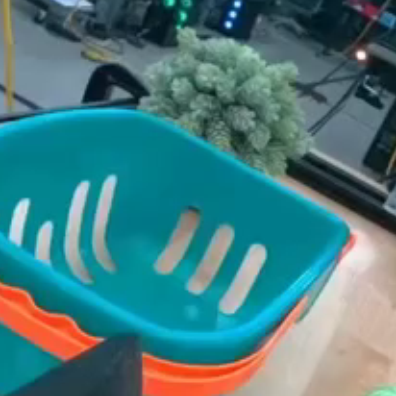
Camera-to-spot at pixel (322, 395) range?

Approximately 37.6 centimetres.

Which one's further back, the spot at pixel (0, 248) or the spot at pixel (135, 216)?

That's the spot at pixel (135, 216).

In this photo, does the spot at pixel (339, 387) lie less than 50 centimetres from the point the shot was taken from?

yep

Could you estimate how far the spot at pixel (335, 195) is from the camera?

I'd estimate 73.7 centimetres.

